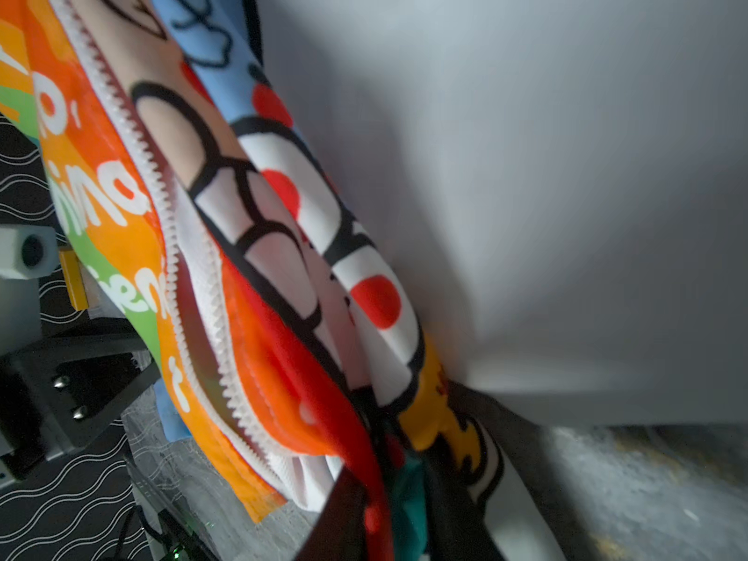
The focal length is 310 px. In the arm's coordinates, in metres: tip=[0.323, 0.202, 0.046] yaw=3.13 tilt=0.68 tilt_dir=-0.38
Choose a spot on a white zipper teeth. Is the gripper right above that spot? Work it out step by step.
White zipper teeth: pixel (101, 80)
Where the gripper would land: (446, 394)
Error right in the picture ≈ -0.090 m
Error up in the picture ≈ 0.103 m
Picture right, in the arm's axes = (cos(yaw), sin(yaw)) = (cos(3.13), sin(3.13)) = (-1.000, 0.012)
Picture up, in the arm's axes = (-sin(yaw), cos(yaw)) = (-0.012, -1.000)
Move = error right × picture right + error up × picture up = -0.090 × (-1.000, 0.012) + 0.103 × (-0.012, -1.000) = (0.089, -0.104) m
Target = tip + move = (0.323, 0.202) + (0.089, -0.104) = (0.412, 0.098) m
Length of the move = √(0.089² + (-0.104)²) = 0.137 m
Lined up (within 0.02 m)? 0.137 ≥ 0.02, so no
